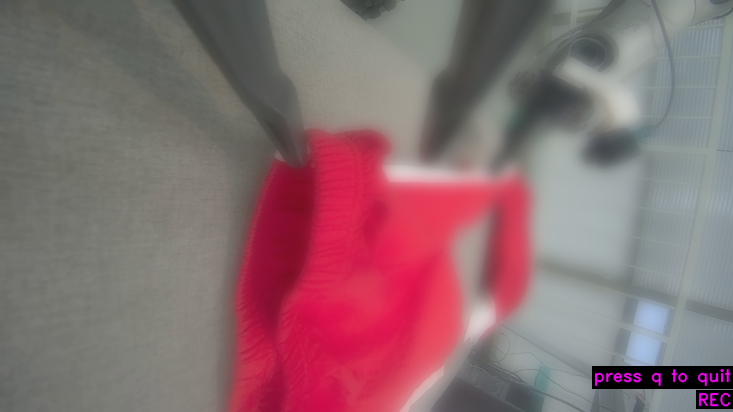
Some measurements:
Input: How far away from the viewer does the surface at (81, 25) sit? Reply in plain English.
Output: The depth is 7.8 cm.
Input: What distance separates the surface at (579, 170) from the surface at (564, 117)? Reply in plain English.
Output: They're about 163.6 cm apart.
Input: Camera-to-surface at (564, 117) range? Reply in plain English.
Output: 29.0 cm from the camera.
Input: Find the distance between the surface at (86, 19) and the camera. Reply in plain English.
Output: The surface at (86, 19) sits about 7.8 cm away.
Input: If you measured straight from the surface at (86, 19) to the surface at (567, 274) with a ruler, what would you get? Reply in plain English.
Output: approx 199.8 cm
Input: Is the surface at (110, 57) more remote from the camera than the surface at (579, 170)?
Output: nope
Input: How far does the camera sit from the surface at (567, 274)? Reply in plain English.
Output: It's 156.2 cm away.
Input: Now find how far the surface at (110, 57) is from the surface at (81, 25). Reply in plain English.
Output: Roughly 1.0 cm.
